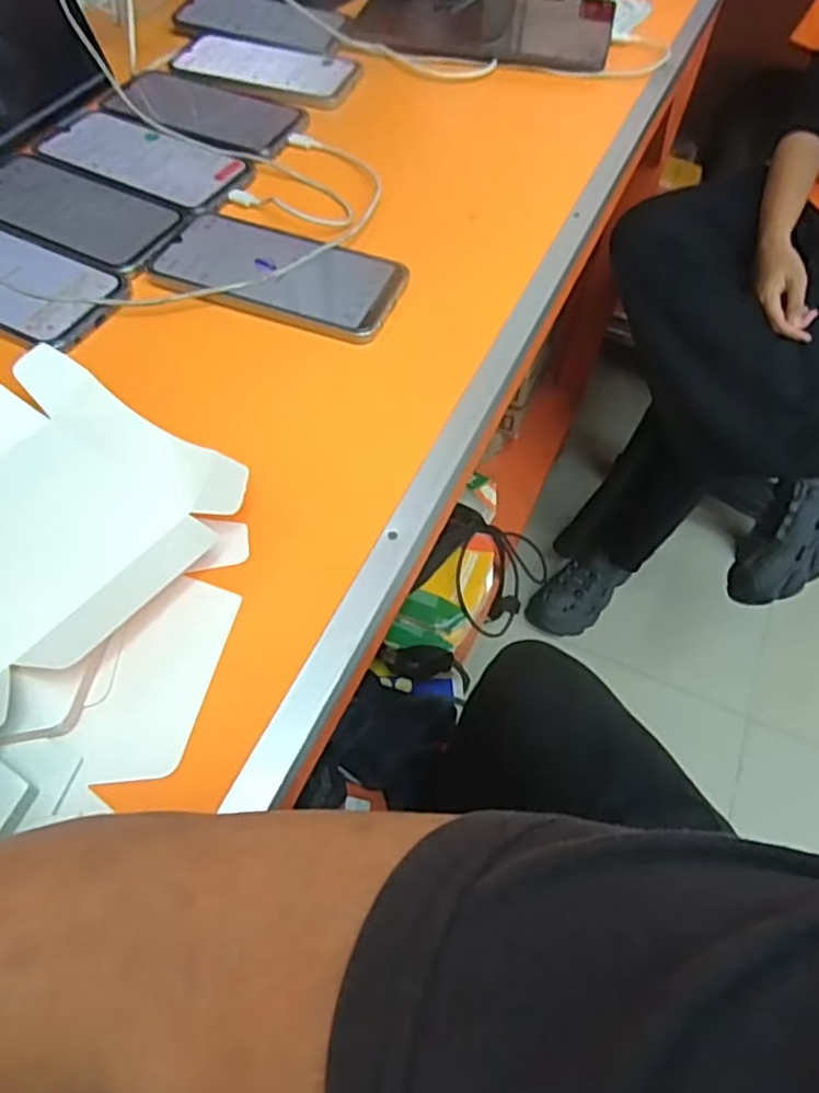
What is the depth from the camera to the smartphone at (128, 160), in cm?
55.2
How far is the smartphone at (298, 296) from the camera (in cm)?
47.5
